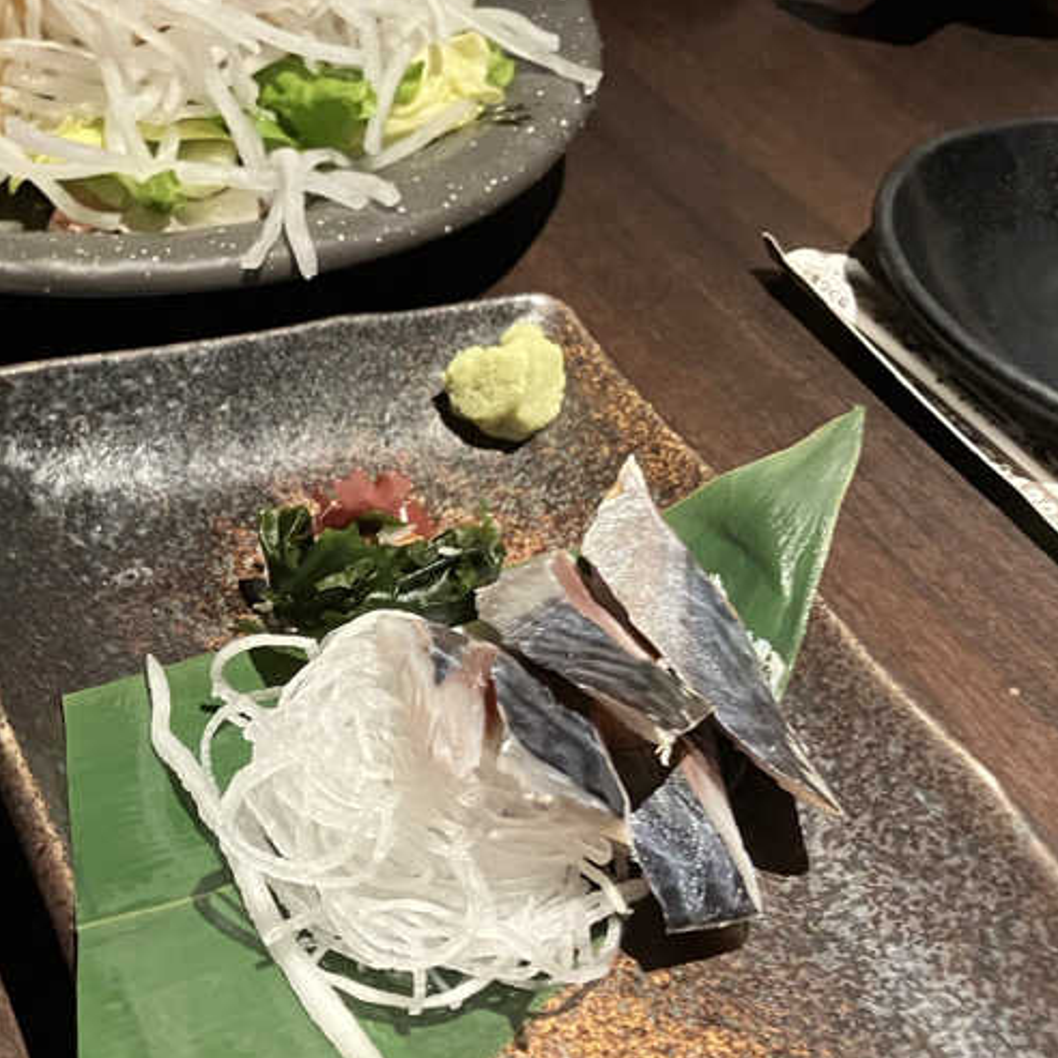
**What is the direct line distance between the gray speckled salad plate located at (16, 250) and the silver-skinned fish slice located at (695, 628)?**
152 mm.

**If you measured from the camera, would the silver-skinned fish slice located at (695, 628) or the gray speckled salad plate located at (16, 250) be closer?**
The silver-skinned fish slice.

